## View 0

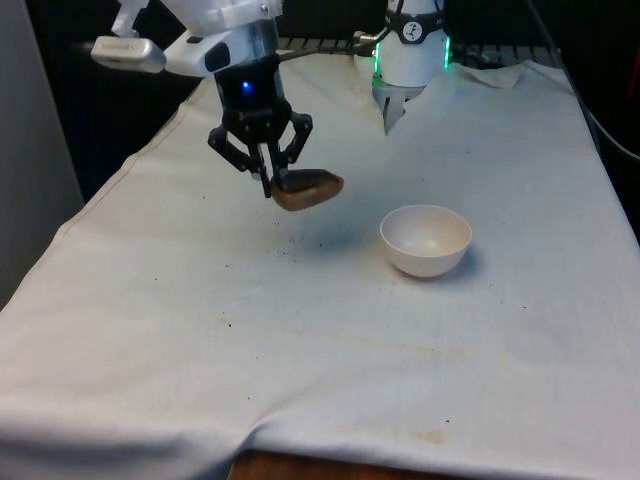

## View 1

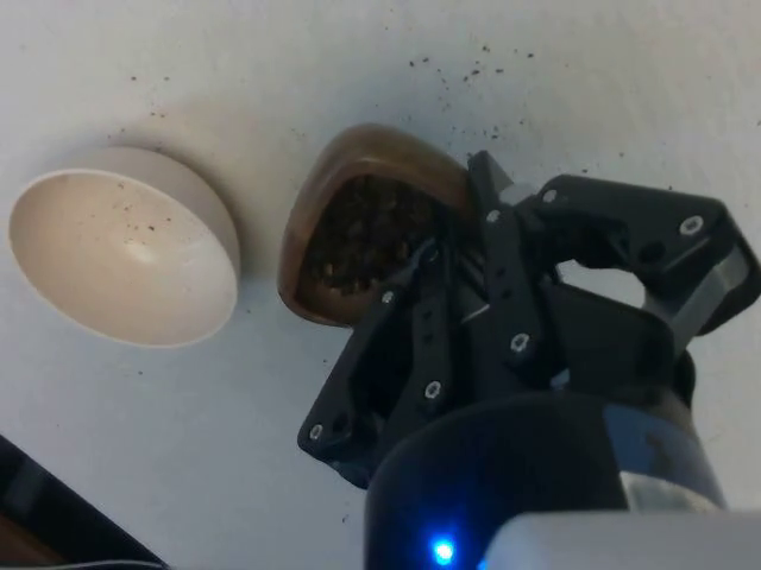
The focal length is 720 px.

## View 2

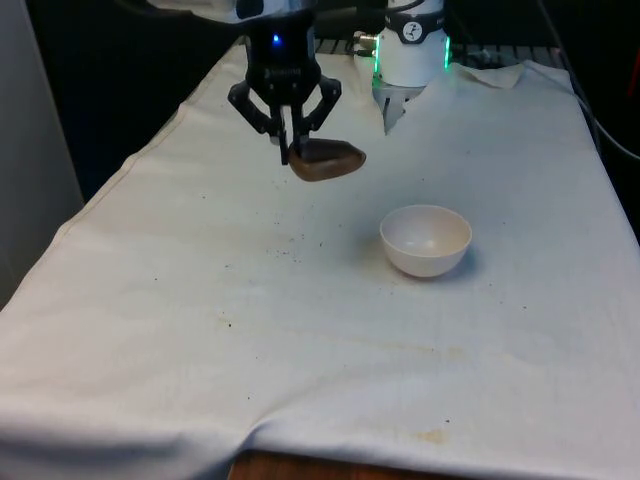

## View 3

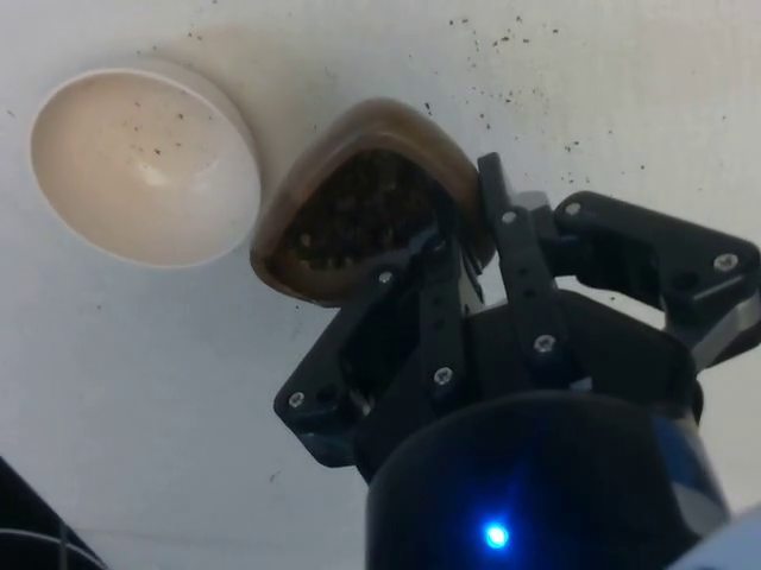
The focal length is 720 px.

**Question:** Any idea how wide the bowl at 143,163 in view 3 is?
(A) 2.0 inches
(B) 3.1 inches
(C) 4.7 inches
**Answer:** C

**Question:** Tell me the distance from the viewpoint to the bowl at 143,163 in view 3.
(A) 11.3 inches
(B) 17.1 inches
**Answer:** B

